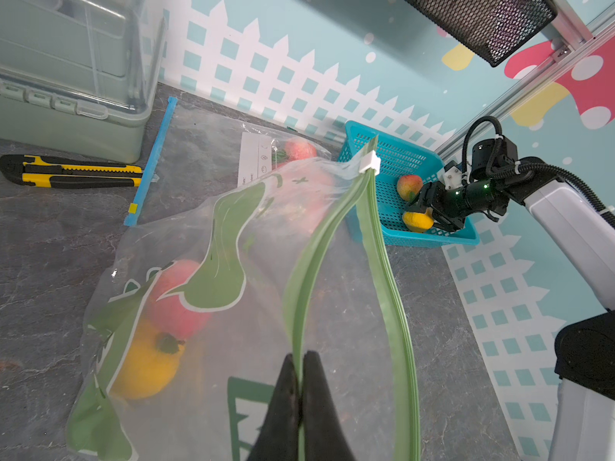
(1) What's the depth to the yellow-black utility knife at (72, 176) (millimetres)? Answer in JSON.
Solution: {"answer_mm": 322}
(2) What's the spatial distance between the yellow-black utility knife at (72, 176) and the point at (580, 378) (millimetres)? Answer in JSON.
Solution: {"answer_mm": 664}
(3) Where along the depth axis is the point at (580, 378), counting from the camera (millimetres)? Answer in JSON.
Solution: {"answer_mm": 315}
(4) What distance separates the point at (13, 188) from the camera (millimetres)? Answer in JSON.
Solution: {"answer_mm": 297}
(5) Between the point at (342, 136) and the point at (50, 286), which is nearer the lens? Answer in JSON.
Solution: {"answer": "point at (50, 286)"}
